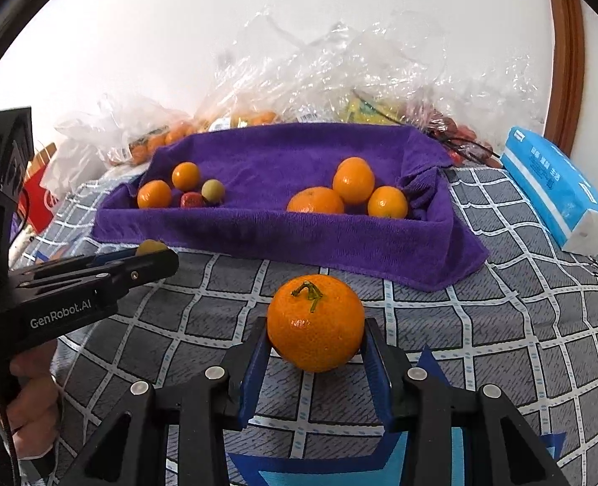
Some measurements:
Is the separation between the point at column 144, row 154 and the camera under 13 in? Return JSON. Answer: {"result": false}
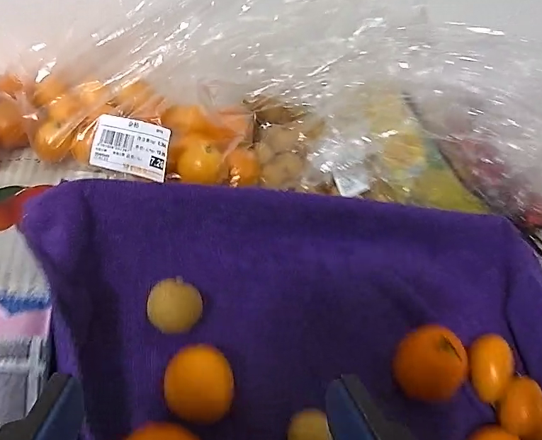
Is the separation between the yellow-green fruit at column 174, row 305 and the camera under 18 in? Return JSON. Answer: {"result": true}
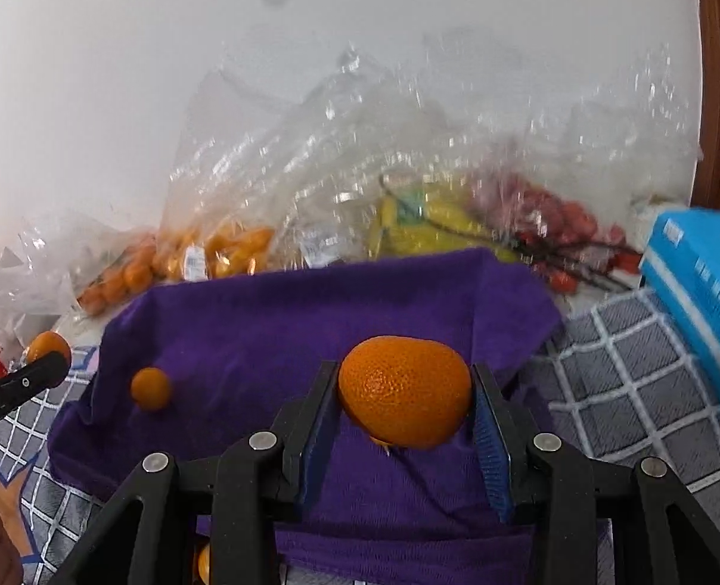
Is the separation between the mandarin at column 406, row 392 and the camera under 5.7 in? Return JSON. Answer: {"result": true}
